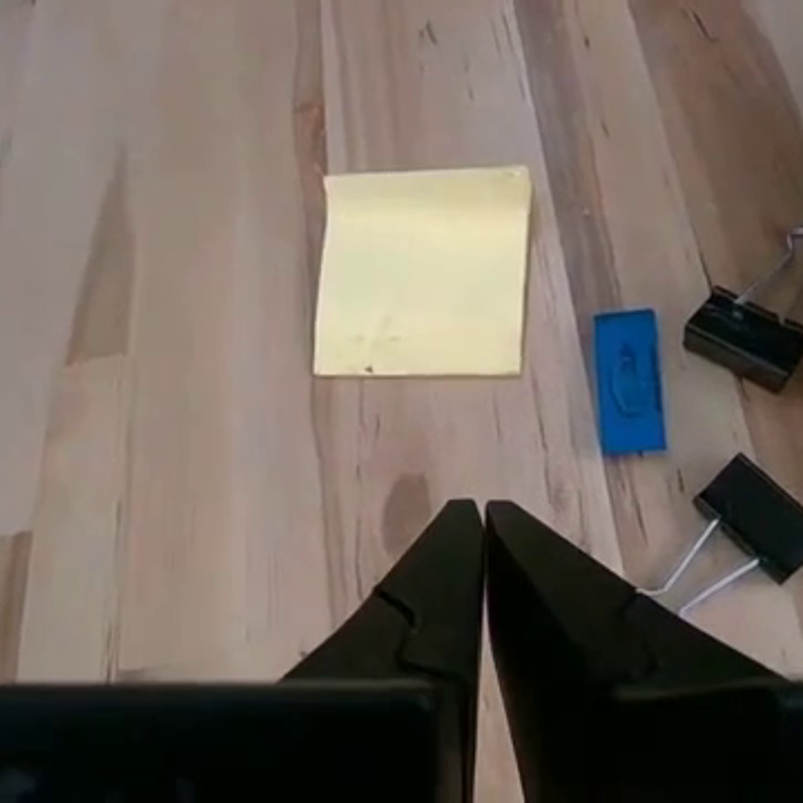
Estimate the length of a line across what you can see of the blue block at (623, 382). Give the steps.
Actual size ≈ 2.0 cm
Endpoints: (593, 385), (660, 380)
Size in pixels = √((660 - 593)² + (385 - 380)²) = 67 px
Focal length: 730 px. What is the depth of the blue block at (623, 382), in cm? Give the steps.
Distance = focal length × actual size / size in pixels = 730 × 2.0 / 67 = 21.8 cm
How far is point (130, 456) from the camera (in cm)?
28.2
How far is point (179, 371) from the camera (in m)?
0.29
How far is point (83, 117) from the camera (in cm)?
36.5
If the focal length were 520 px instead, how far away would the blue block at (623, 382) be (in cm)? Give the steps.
Distance = focal length × actual size / size in pixels = 520 × 2.0 / 67 = 15.5 cm
